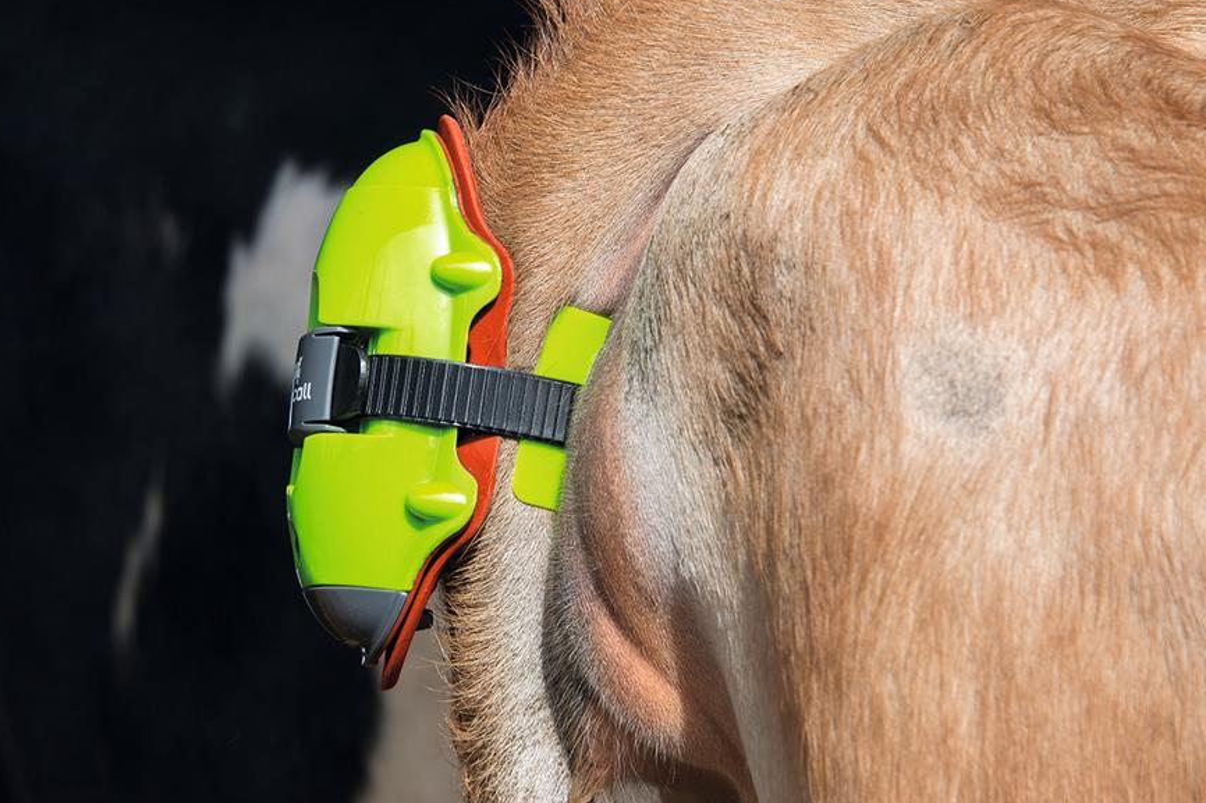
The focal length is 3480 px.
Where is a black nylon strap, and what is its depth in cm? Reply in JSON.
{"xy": [467, 397], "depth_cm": 99.2}
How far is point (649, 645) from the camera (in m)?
0.956
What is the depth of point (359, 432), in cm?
101.6
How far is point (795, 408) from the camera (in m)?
0.863
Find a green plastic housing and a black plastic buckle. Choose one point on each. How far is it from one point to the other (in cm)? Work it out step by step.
Green plastic housing: pixel (408, 313), depth ≈ 100.5 cm
Black plastic buckle: pixel (326, 383), depth ≈ 101.7 cm
Offset in the image plane ≈ 3.1 cm
Depth offset = 101.7 - 100.5 = 1.2 cm
Straight-line distance = √(offset in the image plane² + depth offset²) = √(3.1² + 1.2²) = 3.3 cm
